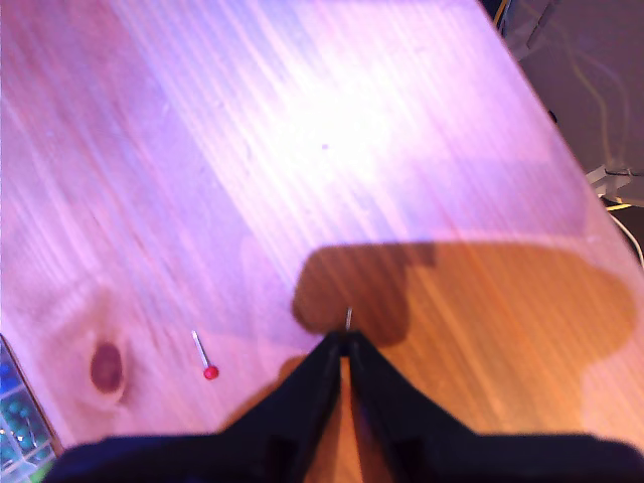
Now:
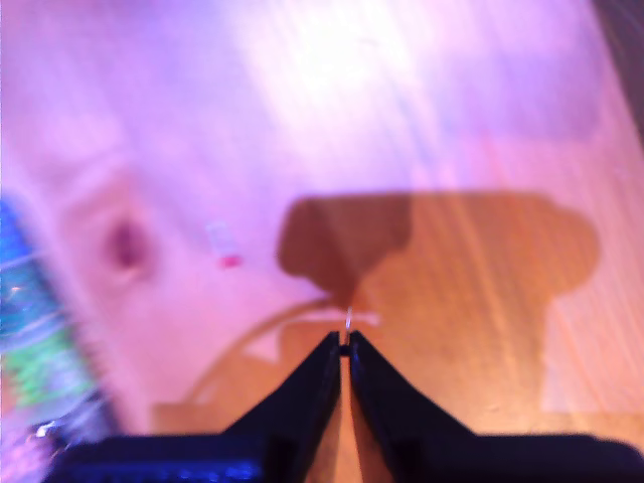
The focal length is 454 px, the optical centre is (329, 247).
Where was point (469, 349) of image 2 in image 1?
hidden
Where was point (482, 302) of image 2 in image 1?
[474, 387]
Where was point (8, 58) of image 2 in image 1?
out of view
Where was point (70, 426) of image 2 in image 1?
out of view
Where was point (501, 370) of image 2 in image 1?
hidden
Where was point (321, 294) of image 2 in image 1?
hidden
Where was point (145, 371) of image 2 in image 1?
out of view
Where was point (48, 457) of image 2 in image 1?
out of view
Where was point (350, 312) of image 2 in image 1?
hidden
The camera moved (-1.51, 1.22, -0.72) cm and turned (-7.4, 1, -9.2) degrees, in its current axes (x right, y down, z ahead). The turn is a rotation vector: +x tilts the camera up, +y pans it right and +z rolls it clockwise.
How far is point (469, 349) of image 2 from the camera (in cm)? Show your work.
Same point in image 1: hidden, so can't triangulate
Depth: about 15.6 cm
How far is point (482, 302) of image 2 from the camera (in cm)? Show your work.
Same point in image 1: (474, 387)
Lens distortion: small
Corrected for the turn = (474, 387) rotated by (7.4, -1, 9.2) degrees = (442, 344)
Parallax in y = 344 - 302 = 42 px
Pixels from centre = 344 - 247 = 97 px
Depth = (focal length * move down - pixels from centre * move ahead) / parallax = (454 * 1.22 - 97 * (-0.72)) / 42 = (553.88 - (-69.84)) / 42 = 623.72 / 42 = 14.9 cm
